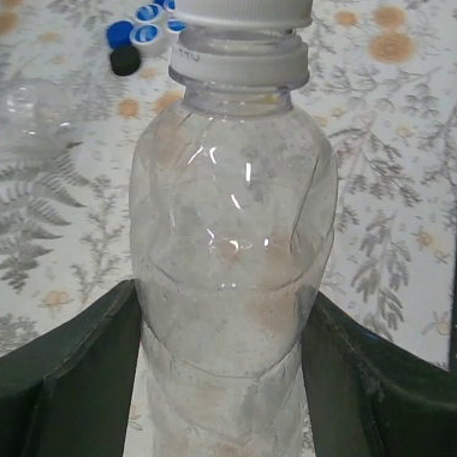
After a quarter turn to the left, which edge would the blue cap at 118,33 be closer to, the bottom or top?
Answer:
Bottom
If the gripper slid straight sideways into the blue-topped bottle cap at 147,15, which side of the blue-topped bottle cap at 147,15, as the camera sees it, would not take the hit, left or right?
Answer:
Left
